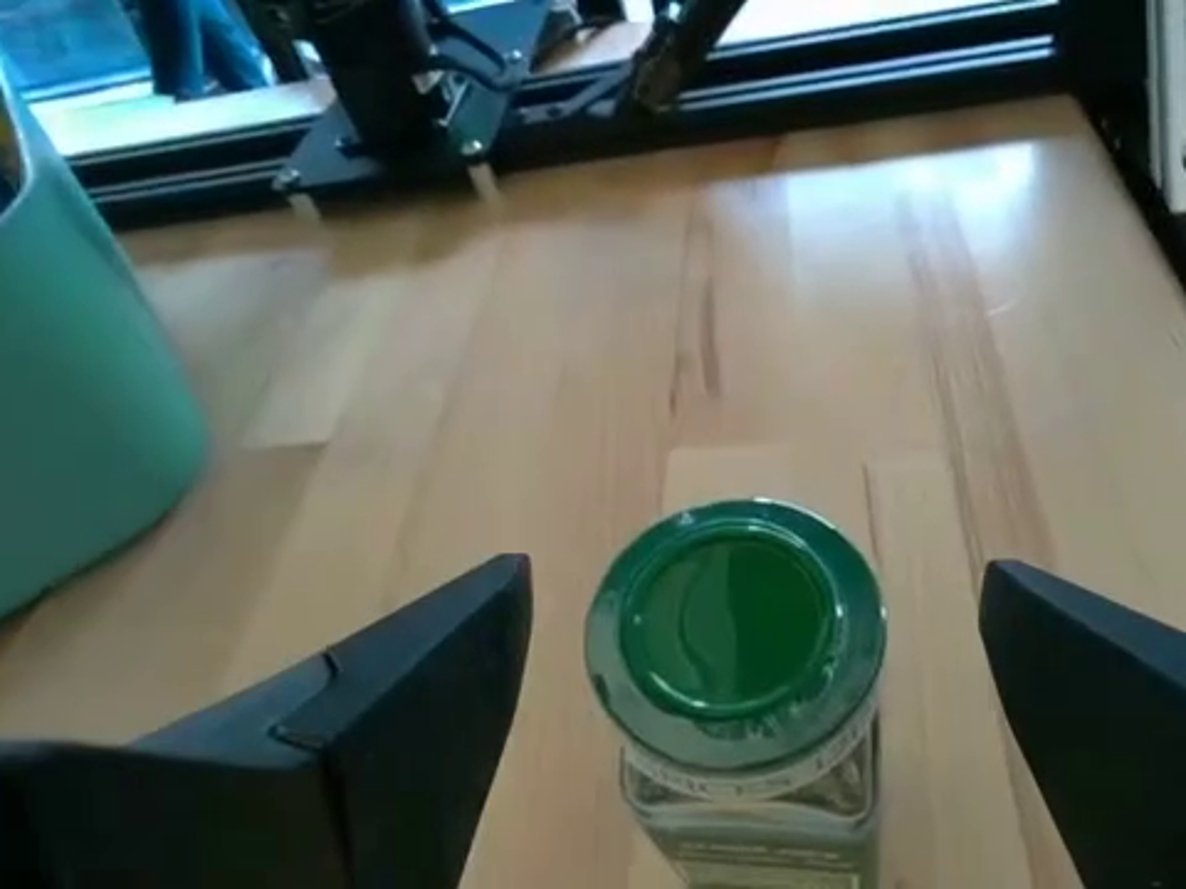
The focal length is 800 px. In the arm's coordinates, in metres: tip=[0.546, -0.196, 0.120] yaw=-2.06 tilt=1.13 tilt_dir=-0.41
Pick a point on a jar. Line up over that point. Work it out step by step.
Jar: at (735, 633)
Going straight down, the gripper lands at: (758, 623)
Offset right in the picture ≈ -0.003 m
Offset up in the picture ≈ -0.001 m
Picture right, in the arm's axes = (cos(yaw), sin(yaw)) = (cos(-2.06), sin(-2.06)) = (-0.470, -0.883)
Picture up, in the arm's axes = (-sin(yaw), cos(yaw)) = (0.883, -0.470)
Move = offset right * picture right + offset up * picture up = -0.003 * (-0.470, -0.883) + (-0.001) * (0.883, -0.470) = (0.001, 0.003) m
New position = tip + move = (0.546, -0.196) + (0.001, 0.003) = (0.547, -0.193) m
Length of the move = sqrt(0.001^2 + 0.003^2) = 0.003 m
Already lined up (within 0.02 m)? 0.003 < 0.02, so yes
